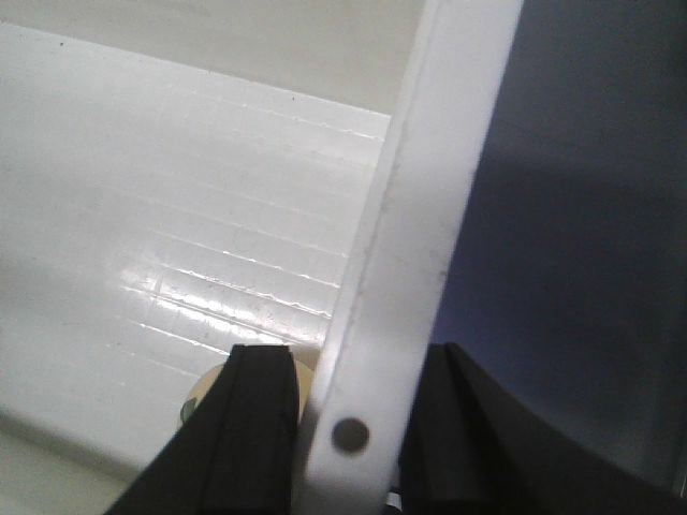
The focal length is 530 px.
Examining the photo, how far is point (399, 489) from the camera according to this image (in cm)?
10.0

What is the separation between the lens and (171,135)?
337 mm

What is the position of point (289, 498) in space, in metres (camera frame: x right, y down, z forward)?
(-0.008, 0.040, 0.082)

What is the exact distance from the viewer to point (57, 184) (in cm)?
35.2

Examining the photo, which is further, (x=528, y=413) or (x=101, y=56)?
(x=101, y=56)

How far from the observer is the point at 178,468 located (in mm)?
72

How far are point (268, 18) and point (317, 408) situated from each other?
0.231 m

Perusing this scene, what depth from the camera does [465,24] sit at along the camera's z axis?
0.090 meters

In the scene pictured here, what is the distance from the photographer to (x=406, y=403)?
82 mm

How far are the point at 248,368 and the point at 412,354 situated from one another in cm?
3.2

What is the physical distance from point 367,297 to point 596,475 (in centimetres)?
3.9

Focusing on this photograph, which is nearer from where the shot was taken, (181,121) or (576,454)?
(576,454)

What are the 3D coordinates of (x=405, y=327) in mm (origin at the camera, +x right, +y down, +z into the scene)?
(10, 14, 84)

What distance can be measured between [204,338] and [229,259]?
4.9 centimetres

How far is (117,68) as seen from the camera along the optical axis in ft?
1.173

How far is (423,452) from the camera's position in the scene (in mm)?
81

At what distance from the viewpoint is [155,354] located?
1.056 feet

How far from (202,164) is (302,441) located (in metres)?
0.267

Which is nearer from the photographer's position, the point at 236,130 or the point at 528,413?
the point at 528,413

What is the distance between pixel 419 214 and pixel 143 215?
0.932 ft

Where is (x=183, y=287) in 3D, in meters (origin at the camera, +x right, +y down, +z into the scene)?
(-0.096, 0.028, 0.321)
